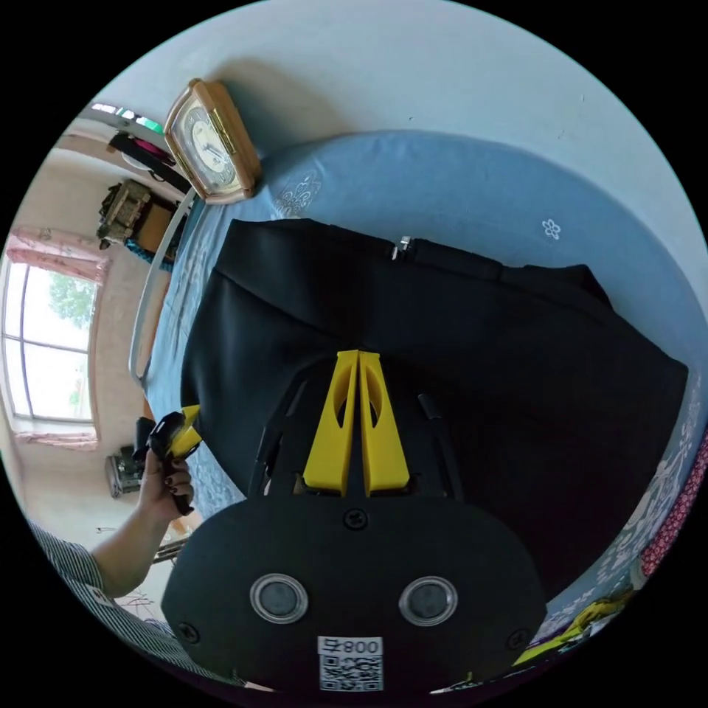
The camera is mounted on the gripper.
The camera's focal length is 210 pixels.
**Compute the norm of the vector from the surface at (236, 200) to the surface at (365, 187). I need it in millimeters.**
Roughly 528mm.

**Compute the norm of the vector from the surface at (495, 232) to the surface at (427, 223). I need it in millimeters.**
Roughly 100mm.

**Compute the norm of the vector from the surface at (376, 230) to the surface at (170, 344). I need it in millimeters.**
Roughly 923mm.

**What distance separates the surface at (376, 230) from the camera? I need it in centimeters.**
Roughly 30cm.

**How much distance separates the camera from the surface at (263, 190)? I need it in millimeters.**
Roughly 456mm.

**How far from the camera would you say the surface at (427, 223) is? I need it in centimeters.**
Roughly 26cm.

